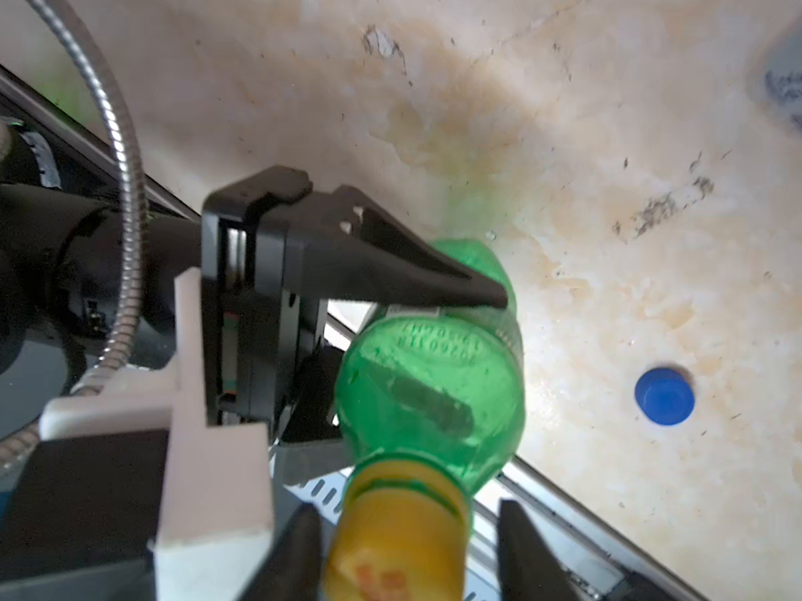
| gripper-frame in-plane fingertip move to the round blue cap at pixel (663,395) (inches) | right: 6.2, down: 3.8 |
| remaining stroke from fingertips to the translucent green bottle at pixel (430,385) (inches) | 1.6 |
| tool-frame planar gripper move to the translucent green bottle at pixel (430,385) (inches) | right: 0.2, up: 0.2 |
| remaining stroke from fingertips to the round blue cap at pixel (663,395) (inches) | 6.3 |
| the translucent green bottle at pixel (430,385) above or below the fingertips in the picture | above |
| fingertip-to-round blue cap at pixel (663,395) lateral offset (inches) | right: 6.2 |
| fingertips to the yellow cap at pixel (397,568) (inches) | 0.4 |
